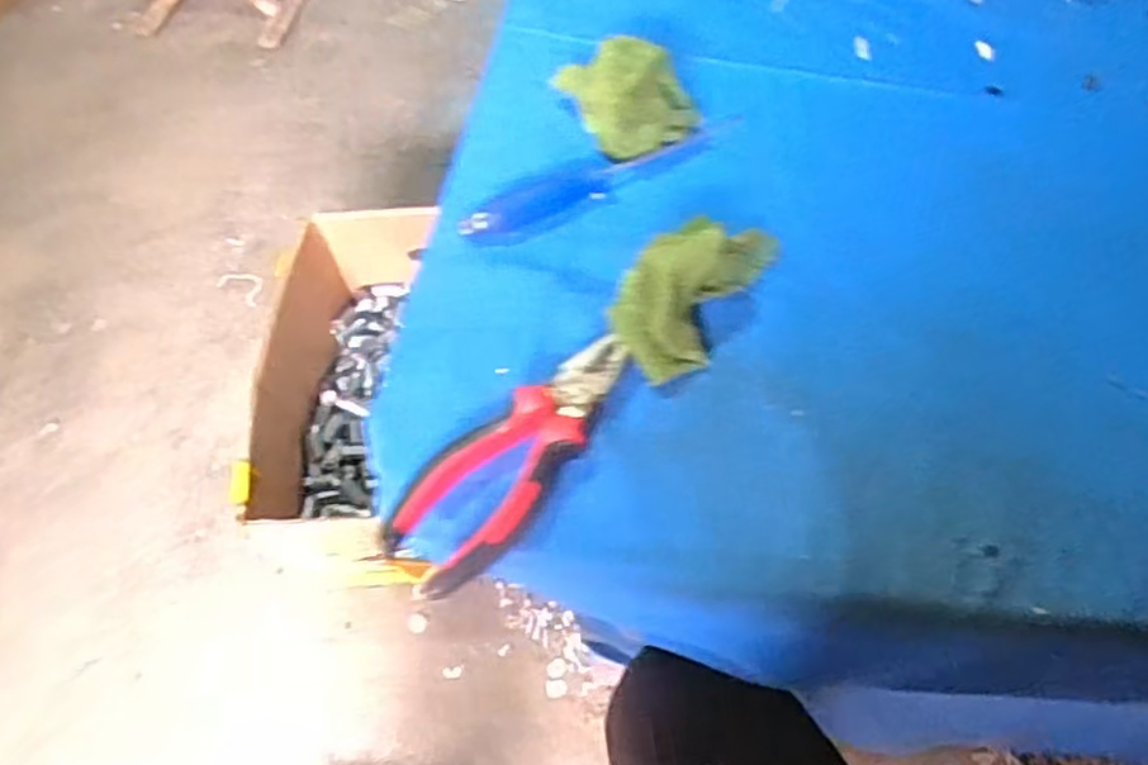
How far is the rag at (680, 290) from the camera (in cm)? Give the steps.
Edges: (752, 229), (652, 384)
True size ≈ 10.0 cm
Size in the image = sqrt((752 - 652)^2 + (384 - 229)^2) = 184 px
Focal length ≈ 840 px
Depth = focal length * true size / size in the image = 840 * 10.0 / 184 = 45.7 cm
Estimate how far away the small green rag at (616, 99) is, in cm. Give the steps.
Edges: (603, 40), (670, 146)
True size ≈ 7.8 cm
Size in the image = sqrt((670 - 603)^2 + (146 - 40)^2) = 125 px
Depth = focal length * true size / size in the image = 840 * 7.8 / 125 = 52.4 cm
